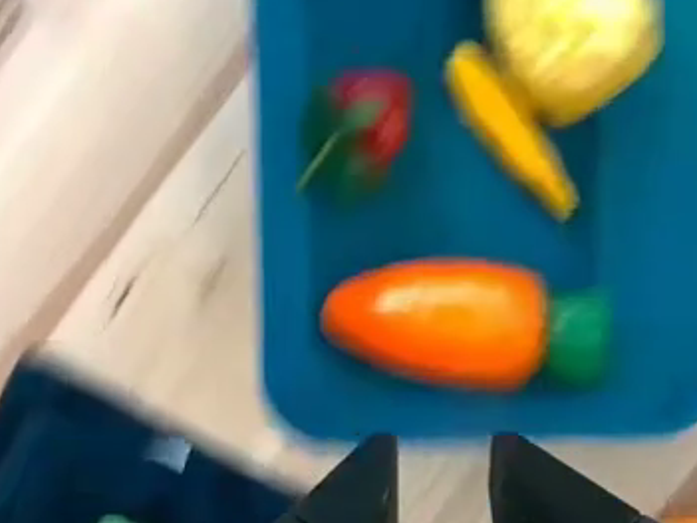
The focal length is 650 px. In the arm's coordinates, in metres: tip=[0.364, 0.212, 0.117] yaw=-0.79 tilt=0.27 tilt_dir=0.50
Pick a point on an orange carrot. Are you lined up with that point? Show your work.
Orange carrot: pixel (439, 323)
Where the gripper would land: (402, 382)
Gap right in the image ≈ 0.010 m
Gap up in the image ≈ 0.020 m
Image right, in the arm's axes = (cos(yaw), sin(yaw)) = (cos(-0.79), sin(-0.79)) = (0.704, -0.710)
Image up, in the arm's axes = (-sin(yaw), cos(yaw)) = (0.710, 0.704)
Move = gap right · image right + gap up · image up = 0.010 · (0.704, -0.710) + 0.020 · (0.710, 0.704) = (0.021, 0.007) m
Goal = tip + move = (0.364, 0.212) + (0.021, 0.007) = (0.385, 0.219) m
Distance to move = √(0.021² + 0.007²) = 0.022 m
Lined up (within 0.02 m)? 0.022 ≥ 0.02, so no
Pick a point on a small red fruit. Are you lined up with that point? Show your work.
Small red fruit: pixel (360, 126)
Where the gripper would land: (402, 382)
Gap right in the image ≈ -0.014 m
Gap up in the image ≈ 0.078 m
Image right, in the arm's axes = (cos(yaw), sin(yaw)) = (cos(-0.79), sin(-0.79)) = (0.704, -0.710)
Image up, in the arm's axes = (-sin(yaw), cos(yaw)) = (0.710, 0.704)
Move = gap right · image right + gap up · image up = -0.014 · (0.704, -0.710) + 0.078 · (0.710, 0.704) = (0.046, 0.065) m
Goal = tip + move = (0.364, 0.212) + (0.046, 0.065) = (0.410, 0.277) m
Distance to move = √(0.046² + 0.065²) = 0.080 m
Lined up (within 0.02 m)? 0.080 ≥ 0.02, so no
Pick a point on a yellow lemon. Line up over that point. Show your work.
Yellow lemon: pixel (570, 38)
Where the gripper would land: (402, 382)
Gap right in the image ≈ 0.046 m
Gap up in the image ≈ 0.100 m
Image right, in the arm's axes = (cos(yaw), sin(yaw)) = (cos(-0.79), sin(-0.79)) = (0.704, -0.710)
Image up, in the arm's axes = (-sin(yaw), cos(yaw)) = (0.710, 0.704)
Move = gap right · image right + gap up · image up = 0.046 · (0.704, -0.710) + 0.100 · (0.710, 0.704) = (0.103, 0.038) m
Goal = tip + move = (0.364, 0.212) + (0.103, 0.038) = (0.467, 0.250) m
Distance to move = √(0.103² + 0.038²) = 0.110 m
Lined up already (within 0.02 m)? 0.110 ≥ 0.02, so no
